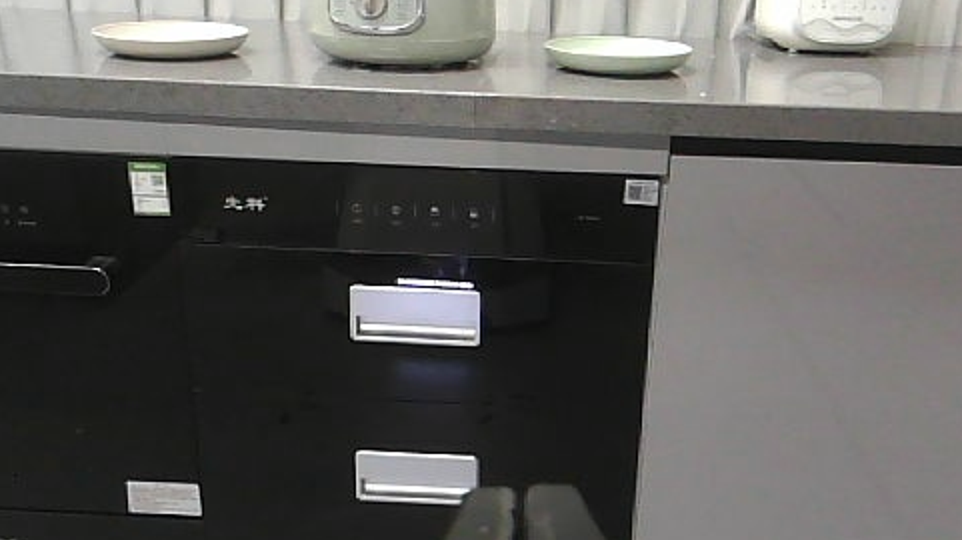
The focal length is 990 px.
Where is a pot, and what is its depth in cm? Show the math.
Pixel: (379, 9)
Edges: (305, 6), (495, 11)
Apparent size = sqrt((495 - 305)**2 + (11 - 6)**2) = 190 px
Actual size ~ 24.1 cm
Distance = focal length * actual size / apparent size = 990 * 24.1 / 190 = 125.6 cm
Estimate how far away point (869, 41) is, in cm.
149.5
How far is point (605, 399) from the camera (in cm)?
128.3
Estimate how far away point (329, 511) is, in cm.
137.5
